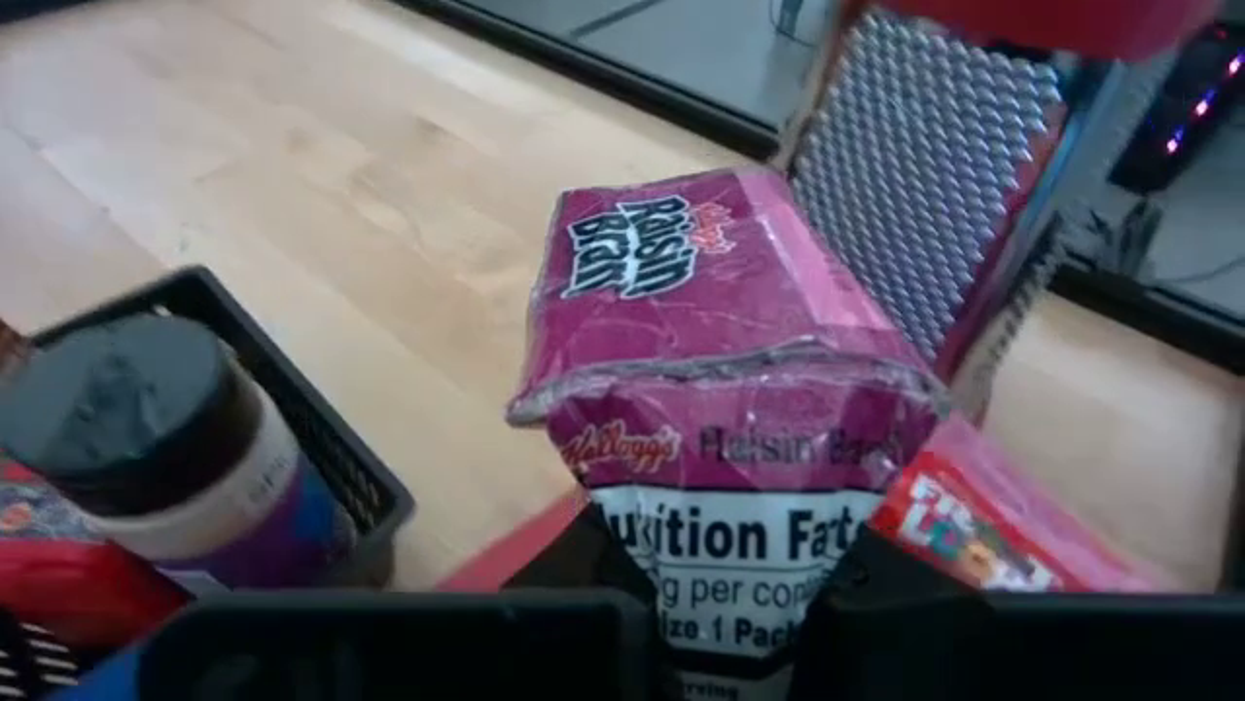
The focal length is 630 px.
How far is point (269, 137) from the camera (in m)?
0.419
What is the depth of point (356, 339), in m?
0.305
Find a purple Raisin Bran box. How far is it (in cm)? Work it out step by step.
Pixel: (720, 333)
Opposite edges: (592, 502), (872, 303)
Apparent size = √((872 - 592)² + (502 - 303)²) = 344 px
Real size ≈ 4.1 cm
Depth = focal length × real size / apparent size = 630 × 4.1 / 344 = 7.5 cm
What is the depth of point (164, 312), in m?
0.247
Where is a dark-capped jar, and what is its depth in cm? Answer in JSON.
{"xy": [144, 439], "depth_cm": 13.5}
